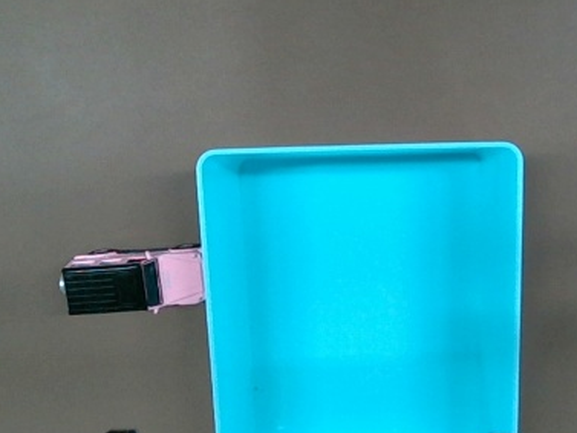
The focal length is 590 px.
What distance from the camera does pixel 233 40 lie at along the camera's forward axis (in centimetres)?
51.4

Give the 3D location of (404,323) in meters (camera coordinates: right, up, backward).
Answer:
(0.105, -0.096, -0.522)

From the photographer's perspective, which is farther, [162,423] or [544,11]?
[162,423]

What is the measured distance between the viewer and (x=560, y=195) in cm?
49.1

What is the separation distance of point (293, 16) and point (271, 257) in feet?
0.682

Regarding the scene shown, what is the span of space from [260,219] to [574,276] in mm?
282

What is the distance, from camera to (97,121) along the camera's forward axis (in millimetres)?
538

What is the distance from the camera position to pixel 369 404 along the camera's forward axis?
0.538m

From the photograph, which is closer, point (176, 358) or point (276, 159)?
point (276, 159)

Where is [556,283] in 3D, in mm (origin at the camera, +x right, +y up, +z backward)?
(237, -60, -500)

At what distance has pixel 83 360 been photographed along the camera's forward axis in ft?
1.860

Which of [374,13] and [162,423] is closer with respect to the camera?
[374,13]

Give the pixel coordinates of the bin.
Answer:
(361, 150)

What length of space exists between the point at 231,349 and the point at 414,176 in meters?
0.212

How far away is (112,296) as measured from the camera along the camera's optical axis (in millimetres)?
459

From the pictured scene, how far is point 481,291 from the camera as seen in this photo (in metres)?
0.500

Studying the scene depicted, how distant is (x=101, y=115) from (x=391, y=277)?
0.950 feet

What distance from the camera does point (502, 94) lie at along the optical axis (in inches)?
19.23
